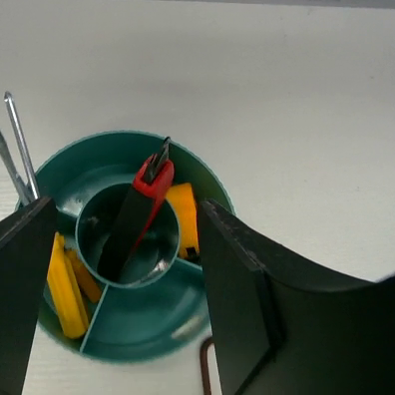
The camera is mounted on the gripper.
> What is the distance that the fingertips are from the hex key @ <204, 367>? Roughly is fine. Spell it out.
two hundred thirty-two millimetres
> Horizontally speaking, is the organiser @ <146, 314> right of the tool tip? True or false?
true
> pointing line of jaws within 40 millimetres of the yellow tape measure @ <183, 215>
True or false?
false
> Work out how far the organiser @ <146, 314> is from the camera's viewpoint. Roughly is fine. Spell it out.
two hundred ninety-three millimetres
